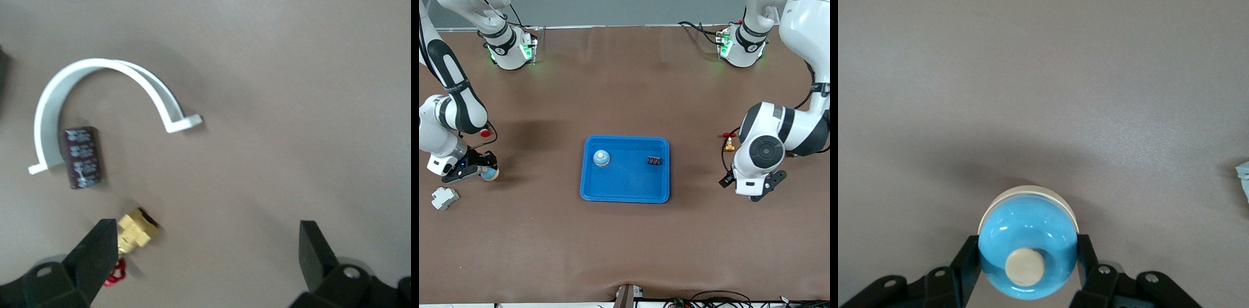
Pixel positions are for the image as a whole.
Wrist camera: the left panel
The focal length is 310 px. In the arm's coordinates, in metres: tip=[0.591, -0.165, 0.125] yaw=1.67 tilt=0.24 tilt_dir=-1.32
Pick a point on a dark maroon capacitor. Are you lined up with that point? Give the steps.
Dark maroon capacitor: at (81, 157)
Spot straight below the gripper: (250, 168)
Error right in the image ≈ -0.169 m
Error up in the image ≈ 0.009 m
Image right, in the arm's axes = (cos(yaw), sin(yaw)) = (cos(1.67), sin(1.67)) = (-0.099, 0.995)
Image up, in the arm's axes = (-sin(yaw), cos(yaw)) = (-0.995, -0.099)
Move = error right × image right + error up × image up = -0.169 × (-0.099, 0.995) + 0.009 × (-0.995, -0.099) = (0.008, -0.169) m
Target = tip + move = (0.591, -0.165) + (0.008, -0.169) = (0.599, -0.334) m
Length of the move = √(0.008² + (-0.169)²) = 0.169 m
Lined up (within 0.02 m)? 0.169 ≥ 0.02, so no
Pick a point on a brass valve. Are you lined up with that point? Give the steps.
Brass valve: at (135, 231)
Spot straight below the gripper: (250, 168)
Error right in the image ≈ -0.112 m
Error up in the image ≈ -0.064 m
Image right, in the arm's axes = (cos(yaw), sin(yaw)) = (cos(1.67), sin(1.67)) = (-0.099, 0.995)
Image up, in the arm's axes = (-sin(yaw), cos(yaw)) = (-0.995, -0.099)
Move = error right × image right + error up × image up = -0.112 × (-0.099, 0.995) + (-0.064) × (-0.995, -0.099) = (0.075, -0.105) m
Target = tip + move = (0.591, -0.165) + (0.075, -0.105) = (0.666, -0.270) m
Length of the move = √(0.075² + (-0.105)²) = 0.129 m
Lined up (within 0.02 m)? 0.129 ≥ 0.02, so no
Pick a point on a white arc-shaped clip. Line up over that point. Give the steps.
White arc-shaped clip: at (48, 116)
Spot straight below the gripper: (250, 168)
Error right in the image ≈ -0.214 m
Error up in the image ≈ 0.047 m
Image right, in the arm's axes = (cos(yaw), sin(yaw)) = (cos(1.67), sin(1.67)) = (-0.099, 0.995)
Image up, in the arm's axes = (-sin(yaw), cos(yaw)) = (-0.995, -0.099)
Move = error right × image right + error up × image up = -0.214 × (-0.099, 0.995) + 0.047 × (-0.995, -0.099) = (-0.026, -0.218) m
Target = tip + move = (0.591, -0.165) + (-0.026, -0.218) = (0.565, -0.383) m
Length of the move = √((-0.026)² + (-0.218)²) = 0.220 m
Lined up before the move (within 0.02 m)? 0.220 ≥ 0.02, so no
